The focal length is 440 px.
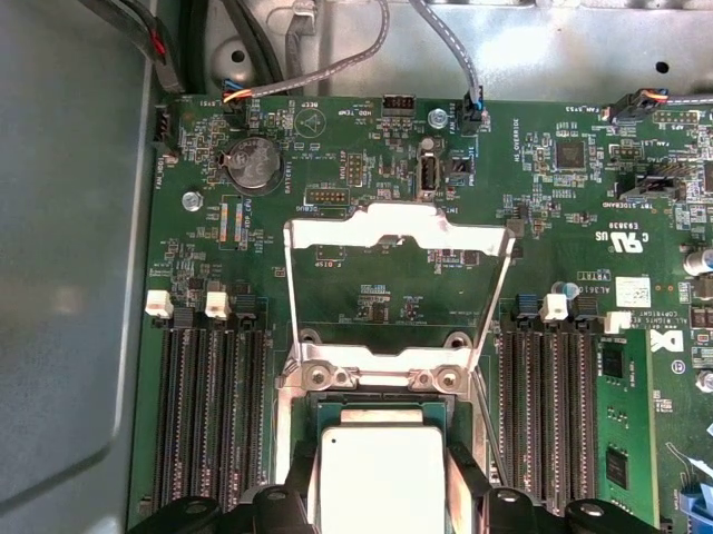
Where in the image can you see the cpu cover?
[396, 225]

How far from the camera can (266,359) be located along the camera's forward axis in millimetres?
162

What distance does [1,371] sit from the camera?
0.103 m

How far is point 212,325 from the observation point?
15.9 cm

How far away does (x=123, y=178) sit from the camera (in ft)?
0.509

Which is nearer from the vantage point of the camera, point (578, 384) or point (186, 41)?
point (578, 384)

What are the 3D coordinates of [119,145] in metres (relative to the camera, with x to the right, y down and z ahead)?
(-0.083, -0.044, 0.152)

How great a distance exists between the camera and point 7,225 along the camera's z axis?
0.342ft

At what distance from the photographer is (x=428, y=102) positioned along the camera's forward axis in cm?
17.3

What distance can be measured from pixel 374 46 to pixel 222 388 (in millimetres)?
138

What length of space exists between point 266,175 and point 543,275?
11.0 cm

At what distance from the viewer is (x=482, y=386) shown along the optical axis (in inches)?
6.31

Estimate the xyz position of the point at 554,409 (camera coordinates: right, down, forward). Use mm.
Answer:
(71, 50, 157)

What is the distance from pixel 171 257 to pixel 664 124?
20.0cm

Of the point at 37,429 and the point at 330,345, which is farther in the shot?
the point at 330,345

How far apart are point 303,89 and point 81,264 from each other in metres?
0.112

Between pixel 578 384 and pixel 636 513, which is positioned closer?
pixel 636 513

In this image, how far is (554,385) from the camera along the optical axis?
15.8 centimetres
